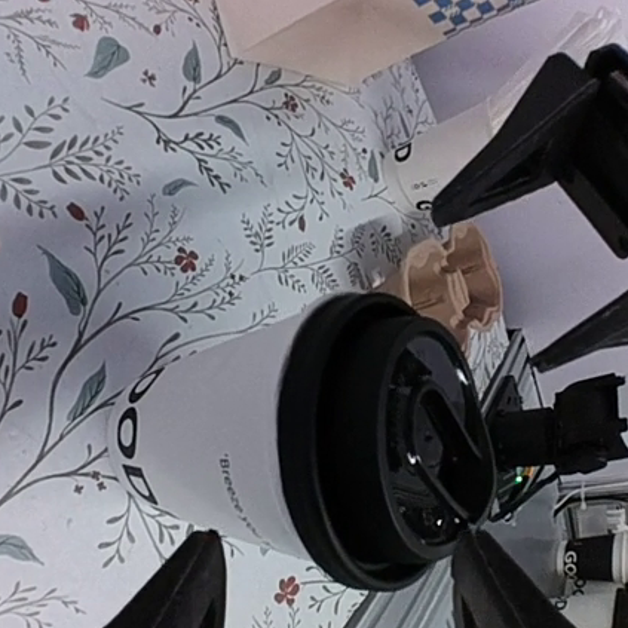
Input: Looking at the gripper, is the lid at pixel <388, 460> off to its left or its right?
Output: right
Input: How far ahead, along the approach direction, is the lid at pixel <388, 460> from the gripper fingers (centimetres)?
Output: 2.6
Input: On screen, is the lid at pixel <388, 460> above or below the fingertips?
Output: above
